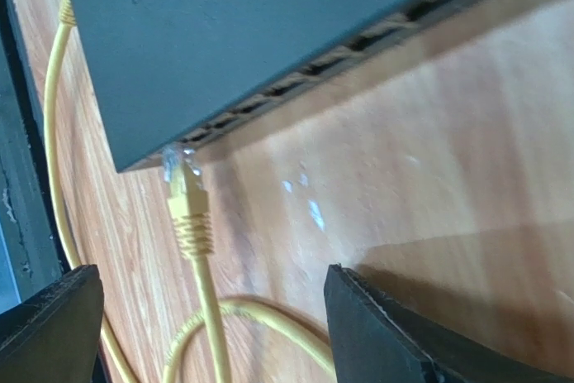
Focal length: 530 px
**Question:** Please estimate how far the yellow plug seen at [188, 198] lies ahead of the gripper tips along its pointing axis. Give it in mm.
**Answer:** 37 millimetres

